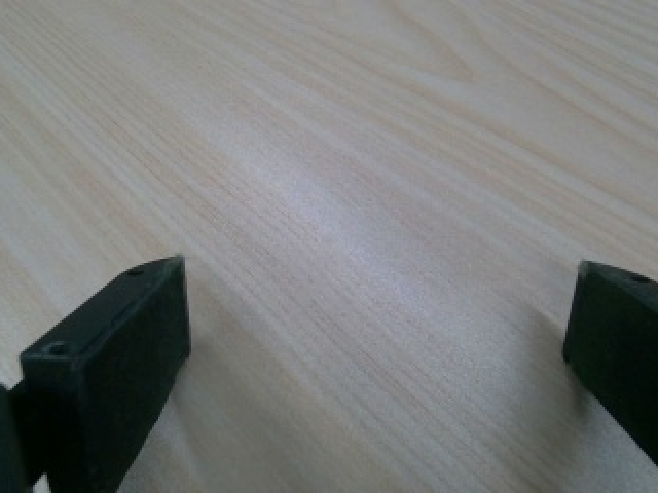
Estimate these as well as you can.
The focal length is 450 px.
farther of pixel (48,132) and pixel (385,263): Pixel (48,132)
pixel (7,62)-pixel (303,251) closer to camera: Pixel (303,251)
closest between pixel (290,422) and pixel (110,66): Pixel (290,422)
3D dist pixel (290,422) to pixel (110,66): 13 centimetres
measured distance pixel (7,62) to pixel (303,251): 12 centimetres
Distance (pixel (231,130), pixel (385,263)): 6 centimetres
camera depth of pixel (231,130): 13 centimetres
